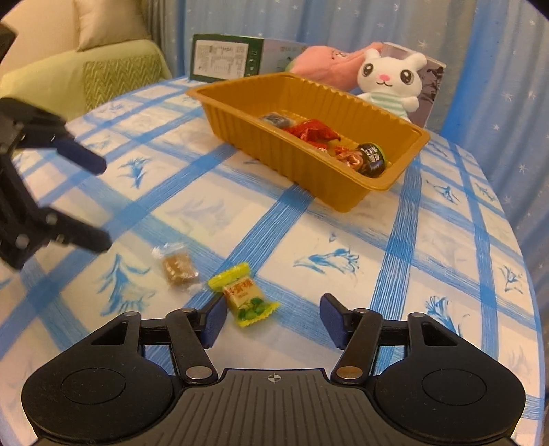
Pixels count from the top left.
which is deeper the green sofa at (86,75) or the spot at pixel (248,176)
the green sofa at (86,75)
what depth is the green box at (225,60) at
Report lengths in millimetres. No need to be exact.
about 472 mm
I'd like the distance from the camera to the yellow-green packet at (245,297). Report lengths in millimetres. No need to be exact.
about 163 mm
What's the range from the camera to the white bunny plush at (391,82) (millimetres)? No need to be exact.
about 350 mm
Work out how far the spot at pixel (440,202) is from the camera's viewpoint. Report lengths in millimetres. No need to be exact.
about 299 mm
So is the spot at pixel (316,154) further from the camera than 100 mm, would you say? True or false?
true
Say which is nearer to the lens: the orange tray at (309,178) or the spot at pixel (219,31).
the orange tray at (309,178)
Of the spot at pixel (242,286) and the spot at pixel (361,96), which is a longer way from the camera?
the spot at pixel (361,96)
